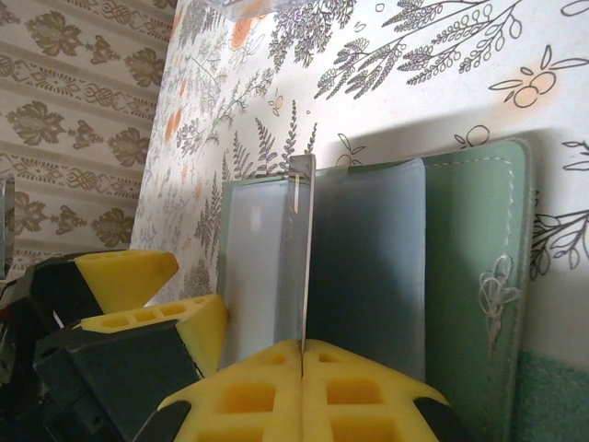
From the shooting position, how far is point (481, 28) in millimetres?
92

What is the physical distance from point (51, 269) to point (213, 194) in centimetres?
11.0

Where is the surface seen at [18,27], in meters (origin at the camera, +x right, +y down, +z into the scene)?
(-0.411, -0.286, 0.526)

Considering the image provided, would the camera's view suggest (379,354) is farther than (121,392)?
No

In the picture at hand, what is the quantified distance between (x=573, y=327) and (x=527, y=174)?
0.097 feet

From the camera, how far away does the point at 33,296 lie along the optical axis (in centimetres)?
18.0

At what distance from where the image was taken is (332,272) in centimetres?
11.4

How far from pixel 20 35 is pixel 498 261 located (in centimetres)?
70.0

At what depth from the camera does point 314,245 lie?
124 millimetres

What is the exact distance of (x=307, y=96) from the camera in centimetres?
16.3

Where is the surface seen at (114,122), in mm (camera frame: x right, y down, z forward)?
(-308, -165, 602)

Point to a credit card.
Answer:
(302, 240)

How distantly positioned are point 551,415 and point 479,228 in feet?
0.122

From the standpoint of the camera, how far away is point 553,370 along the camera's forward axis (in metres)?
0.067

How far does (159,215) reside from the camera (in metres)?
0.402

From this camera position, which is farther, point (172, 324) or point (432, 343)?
point (172, 324)

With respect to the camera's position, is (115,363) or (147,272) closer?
(115,363)

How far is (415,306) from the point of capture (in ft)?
0.282

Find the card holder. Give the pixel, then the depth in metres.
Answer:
(479,276), 0.076 metres
